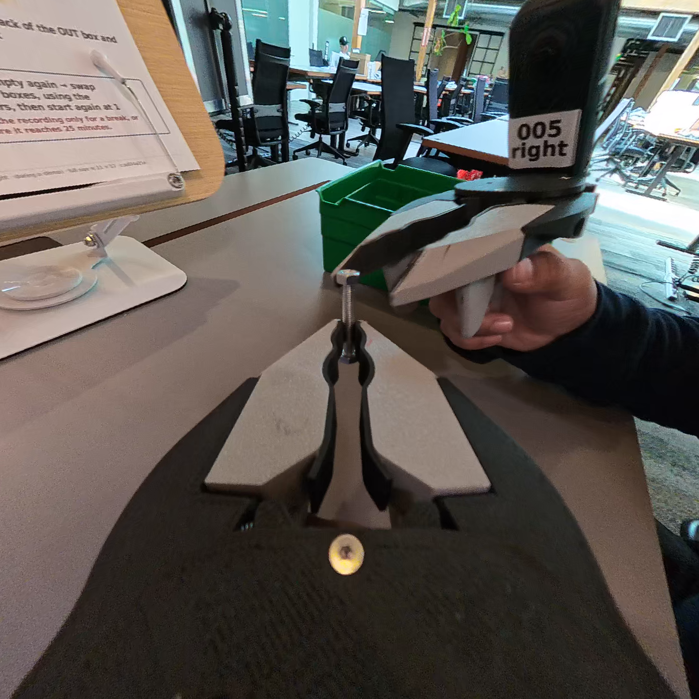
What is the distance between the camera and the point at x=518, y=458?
7.0cm
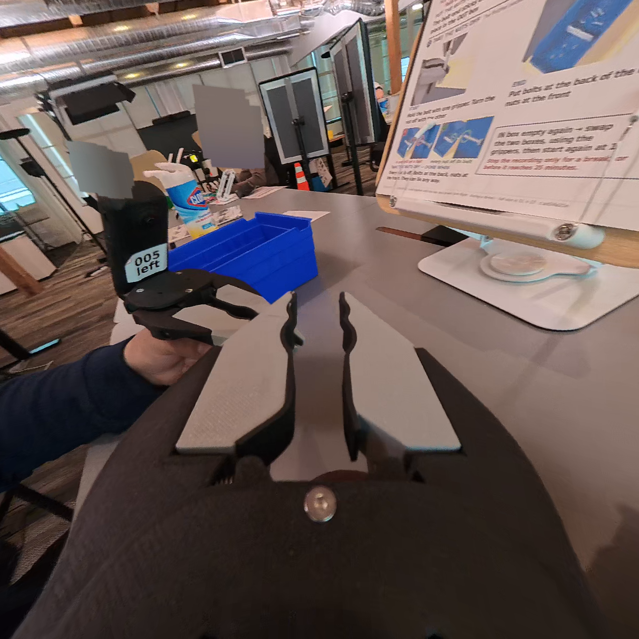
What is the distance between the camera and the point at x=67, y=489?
117.8cm
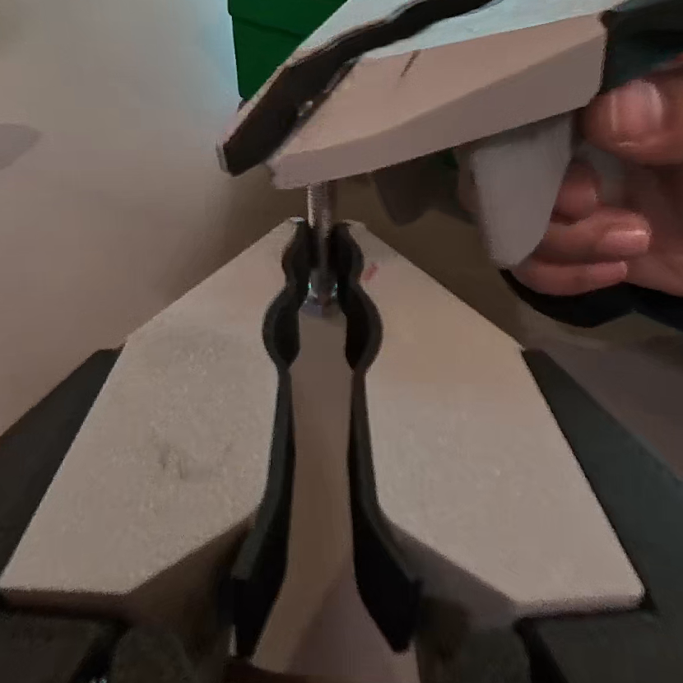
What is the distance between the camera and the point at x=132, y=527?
7.2cm
